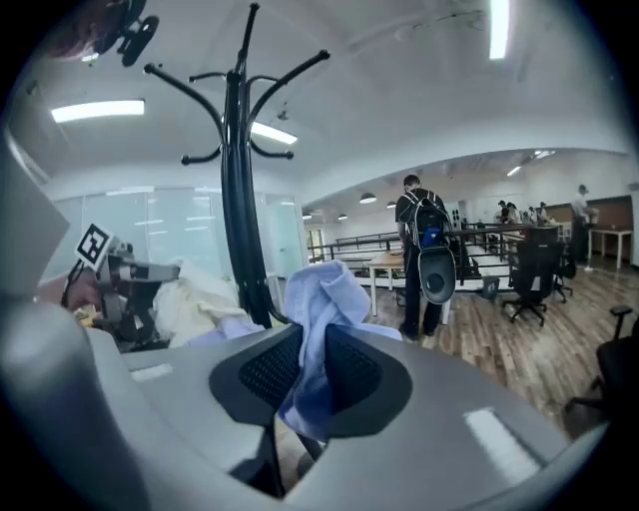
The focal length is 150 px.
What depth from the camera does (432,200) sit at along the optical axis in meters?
1.06

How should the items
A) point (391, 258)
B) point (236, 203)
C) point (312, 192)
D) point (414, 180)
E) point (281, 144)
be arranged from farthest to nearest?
point (312, 192)
point (281, 144)
point (391, 258)
point (414, 180)
point (236, 203)

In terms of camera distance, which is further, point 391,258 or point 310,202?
point 310,202

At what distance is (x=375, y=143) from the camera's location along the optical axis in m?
2.27

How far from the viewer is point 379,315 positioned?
71.77 inches

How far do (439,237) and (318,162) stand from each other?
3027 millimetres

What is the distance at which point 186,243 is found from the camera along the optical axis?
6.225 feet

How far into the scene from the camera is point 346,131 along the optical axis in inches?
99.27

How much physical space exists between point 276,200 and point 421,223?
9.770 feet

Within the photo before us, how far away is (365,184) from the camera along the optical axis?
2.66 m

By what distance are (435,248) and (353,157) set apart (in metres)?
2.41

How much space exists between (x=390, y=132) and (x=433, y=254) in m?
2.33

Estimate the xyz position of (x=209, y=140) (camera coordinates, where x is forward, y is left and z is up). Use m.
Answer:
(1.911, 1.894, 1.912)

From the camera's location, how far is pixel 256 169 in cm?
280.0

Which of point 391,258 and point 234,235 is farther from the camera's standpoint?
point 391,258

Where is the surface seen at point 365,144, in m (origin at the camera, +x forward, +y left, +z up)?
(2.393, -0.879, 1.976)

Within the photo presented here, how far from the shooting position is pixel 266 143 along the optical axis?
2513mm
